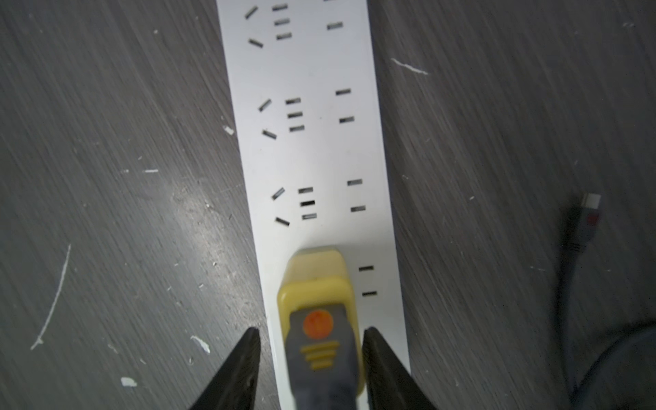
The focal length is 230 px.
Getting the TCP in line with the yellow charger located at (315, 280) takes 0.1 centimetres to the left and 3.3 centimetres up.
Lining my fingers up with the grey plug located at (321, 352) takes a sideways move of 0.1 centimetres to the right.
